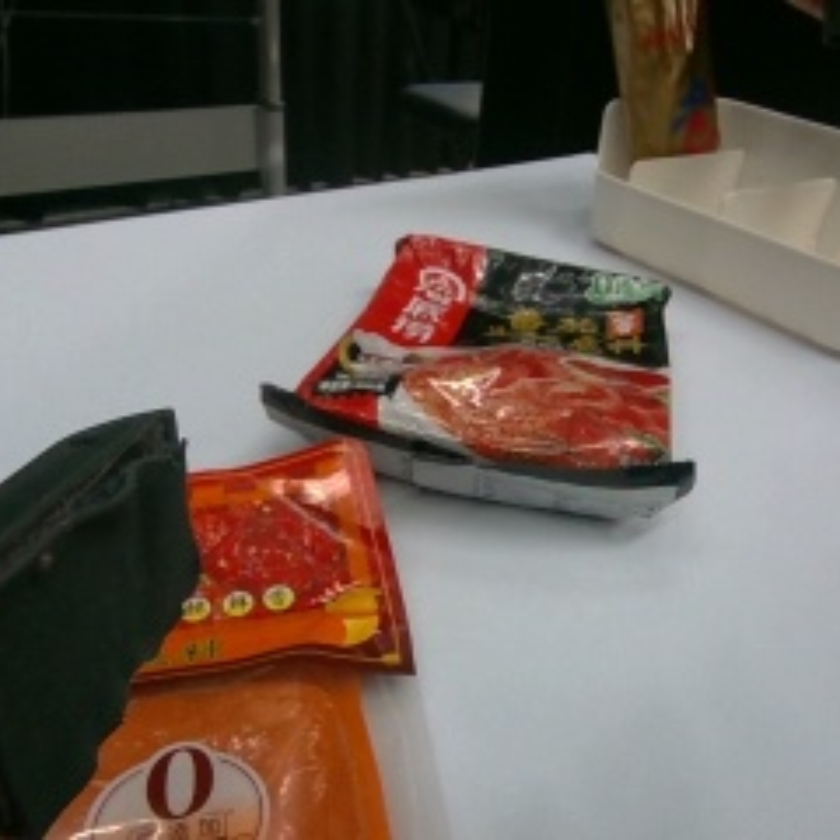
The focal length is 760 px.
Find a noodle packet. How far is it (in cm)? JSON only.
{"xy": [677, 82], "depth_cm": 49.9}
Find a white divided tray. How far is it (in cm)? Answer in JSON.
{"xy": [834, 229], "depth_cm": 52.1}
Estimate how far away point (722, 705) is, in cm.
21.8
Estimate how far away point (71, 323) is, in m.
0.36
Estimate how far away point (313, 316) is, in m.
0.40
